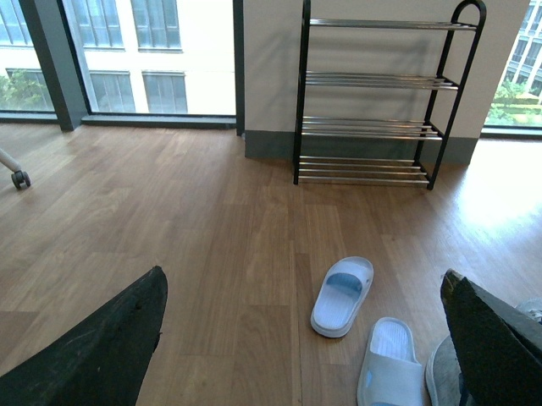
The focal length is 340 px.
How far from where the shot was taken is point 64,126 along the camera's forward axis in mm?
1705

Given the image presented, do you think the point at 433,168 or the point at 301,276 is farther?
the point at 433,168

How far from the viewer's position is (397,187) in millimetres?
1225

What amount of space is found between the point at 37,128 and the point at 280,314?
1.689m

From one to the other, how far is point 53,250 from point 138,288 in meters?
0.974

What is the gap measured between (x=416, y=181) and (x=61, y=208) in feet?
4.018

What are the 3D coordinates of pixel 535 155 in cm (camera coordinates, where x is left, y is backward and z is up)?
(-118.7, -149.8, 23.5)

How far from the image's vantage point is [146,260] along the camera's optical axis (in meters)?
0.862

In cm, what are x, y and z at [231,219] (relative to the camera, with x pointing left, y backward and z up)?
(11.8, -102.1, -3.6)

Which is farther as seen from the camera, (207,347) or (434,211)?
(434,211)

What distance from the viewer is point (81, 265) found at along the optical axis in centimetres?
84.4

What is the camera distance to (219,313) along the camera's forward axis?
724 millimetres

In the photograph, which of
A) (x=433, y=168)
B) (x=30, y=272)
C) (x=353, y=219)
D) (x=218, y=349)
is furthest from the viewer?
(x=433, y=168)

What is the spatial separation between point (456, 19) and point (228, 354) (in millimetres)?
1154

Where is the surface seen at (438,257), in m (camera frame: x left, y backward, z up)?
(-0.444, -0.891, -0.133)

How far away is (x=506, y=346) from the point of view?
2.91 inches

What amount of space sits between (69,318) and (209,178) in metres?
0.673

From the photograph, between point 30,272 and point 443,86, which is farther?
point 443,86

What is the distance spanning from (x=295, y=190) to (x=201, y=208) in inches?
12.94

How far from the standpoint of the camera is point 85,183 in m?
1.206

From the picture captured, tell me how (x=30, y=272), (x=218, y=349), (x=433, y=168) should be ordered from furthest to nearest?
(x=433, y=168) → (x=30, y=272) → (x=218, y=349)

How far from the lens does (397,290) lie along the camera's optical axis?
0.790m

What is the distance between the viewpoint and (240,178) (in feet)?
4.113
